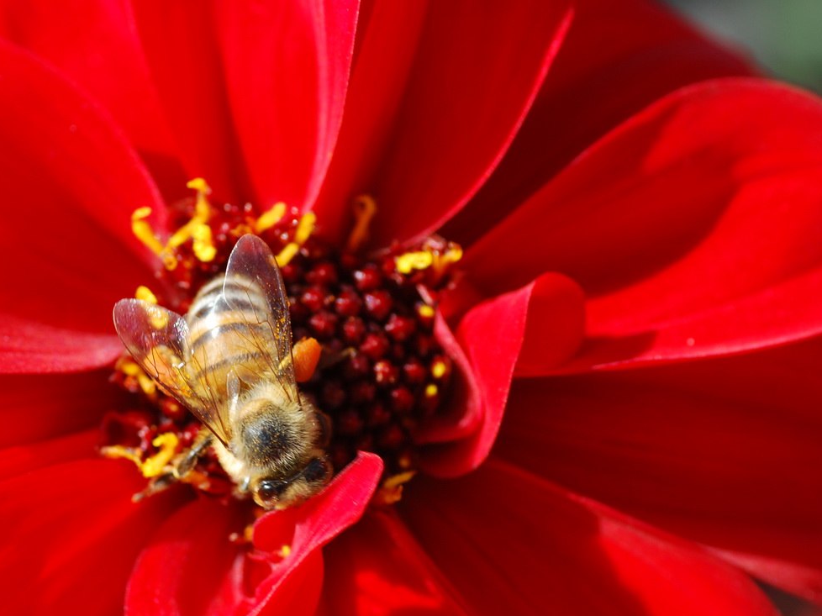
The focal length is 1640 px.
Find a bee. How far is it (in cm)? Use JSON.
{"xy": [236, 380], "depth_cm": 8.9}
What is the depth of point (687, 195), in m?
0.082
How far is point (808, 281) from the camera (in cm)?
8.0
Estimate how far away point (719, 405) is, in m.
0.088
